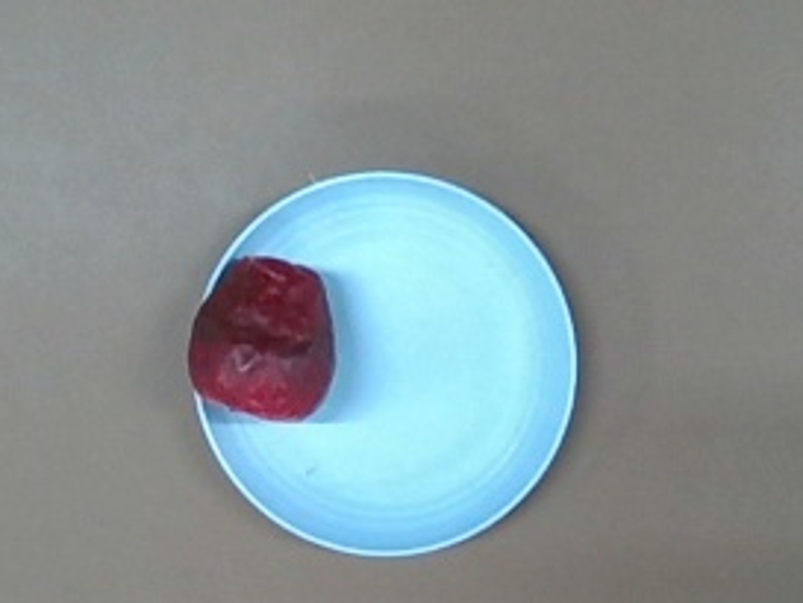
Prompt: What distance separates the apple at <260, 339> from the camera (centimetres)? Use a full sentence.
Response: The apple at <260, 339> appears at a camera distance of 54.4 centimetres.

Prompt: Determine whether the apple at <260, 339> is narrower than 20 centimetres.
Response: Yep.

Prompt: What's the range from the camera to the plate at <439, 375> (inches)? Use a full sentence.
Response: The distance from the camera to the plate at <439, 375> is 23.7 inches.

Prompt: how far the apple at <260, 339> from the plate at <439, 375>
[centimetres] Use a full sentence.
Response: The actual distance between the apple at <260, 339> and the plate at <439, 375> is close to 10.5 centimetres.

